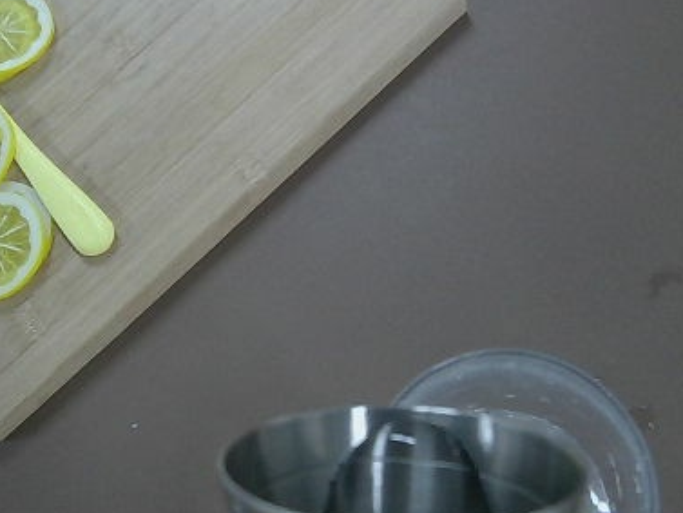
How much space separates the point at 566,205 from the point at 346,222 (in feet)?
0.347

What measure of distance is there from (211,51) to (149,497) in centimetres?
23.2

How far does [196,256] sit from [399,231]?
0.337 ft

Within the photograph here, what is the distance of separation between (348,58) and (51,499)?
0.265 m

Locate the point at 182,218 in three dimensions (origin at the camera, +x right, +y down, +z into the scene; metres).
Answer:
(-0.080, -0.019, 0.422)

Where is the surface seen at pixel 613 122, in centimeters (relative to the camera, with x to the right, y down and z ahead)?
(13.2, -6.5, 41.7)

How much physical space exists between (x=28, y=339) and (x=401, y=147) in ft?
0.689

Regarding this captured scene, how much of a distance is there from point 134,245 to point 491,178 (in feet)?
0.591

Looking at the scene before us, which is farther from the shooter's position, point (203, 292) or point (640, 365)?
point (203, 292)

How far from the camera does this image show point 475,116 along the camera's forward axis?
431 millimetres

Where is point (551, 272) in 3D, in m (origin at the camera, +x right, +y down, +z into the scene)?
(0.098, 0.008, 0.396)

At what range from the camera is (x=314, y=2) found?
1.483 feet

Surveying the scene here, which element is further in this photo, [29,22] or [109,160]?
[29,22]

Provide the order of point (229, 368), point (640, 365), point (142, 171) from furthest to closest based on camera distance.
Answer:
point (142, 171), point (229, 368), point (640, 365)

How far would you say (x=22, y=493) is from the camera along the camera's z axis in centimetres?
40.3

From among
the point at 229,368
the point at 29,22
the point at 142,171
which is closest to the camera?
the point at 229,368

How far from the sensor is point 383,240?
41.6 centimetres

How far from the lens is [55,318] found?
0.413 meters

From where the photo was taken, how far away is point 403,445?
235 mm

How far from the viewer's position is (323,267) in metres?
0.417

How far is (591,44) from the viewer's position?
1.422ft

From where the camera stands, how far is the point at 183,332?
0.417 m
